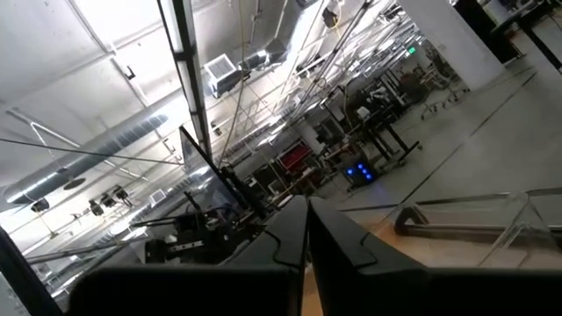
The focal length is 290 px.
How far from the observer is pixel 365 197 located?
14.500ft

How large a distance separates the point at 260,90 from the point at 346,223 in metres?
5.027

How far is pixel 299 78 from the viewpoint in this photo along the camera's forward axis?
16.729 ft

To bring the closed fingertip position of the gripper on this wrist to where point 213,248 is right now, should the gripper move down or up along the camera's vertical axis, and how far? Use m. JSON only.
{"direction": "down", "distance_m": 0.172}

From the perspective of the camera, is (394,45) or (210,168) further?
(394,45)

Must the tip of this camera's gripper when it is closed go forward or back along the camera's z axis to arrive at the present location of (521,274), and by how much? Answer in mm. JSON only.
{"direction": "back", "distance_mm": 74}

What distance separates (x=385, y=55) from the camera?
5180mm

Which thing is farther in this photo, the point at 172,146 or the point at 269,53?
the point at 172,146

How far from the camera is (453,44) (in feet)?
16.498

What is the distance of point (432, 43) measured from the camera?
5048 mm

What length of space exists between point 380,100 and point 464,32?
1939 millimetres

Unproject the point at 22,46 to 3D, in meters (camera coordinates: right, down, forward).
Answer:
(-2.049, -0.887, 2.241)

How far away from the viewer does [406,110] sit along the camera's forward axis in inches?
201.51

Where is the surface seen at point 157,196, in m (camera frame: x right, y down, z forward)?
(-2.138, 0.638, 4.906)

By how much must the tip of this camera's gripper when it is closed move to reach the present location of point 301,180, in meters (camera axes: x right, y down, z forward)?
(0.337, 0.350, 4.866)

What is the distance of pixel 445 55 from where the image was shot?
5027mm

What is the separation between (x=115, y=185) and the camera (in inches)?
188.96

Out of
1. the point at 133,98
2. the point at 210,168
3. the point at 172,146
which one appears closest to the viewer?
the point at 210,168

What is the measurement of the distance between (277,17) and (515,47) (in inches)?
198.64

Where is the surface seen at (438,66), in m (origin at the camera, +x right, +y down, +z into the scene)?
(2.869, -1.699, 5.180)

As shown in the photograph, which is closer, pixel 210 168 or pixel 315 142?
pixel 210 168

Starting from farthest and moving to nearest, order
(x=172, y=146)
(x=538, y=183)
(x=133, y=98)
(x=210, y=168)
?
(x=172, y=146), (x=133, y=98), (x=538, y=183), (x=210, y=168)

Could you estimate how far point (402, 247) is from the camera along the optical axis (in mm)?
632

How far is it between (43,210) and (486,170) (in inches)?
211.30

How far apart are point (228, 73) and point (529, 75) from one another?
14.826 ft

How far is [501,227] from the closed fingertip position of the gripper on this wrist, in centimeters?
46.9

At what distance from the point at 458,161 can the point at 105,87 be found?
4044 millimetres
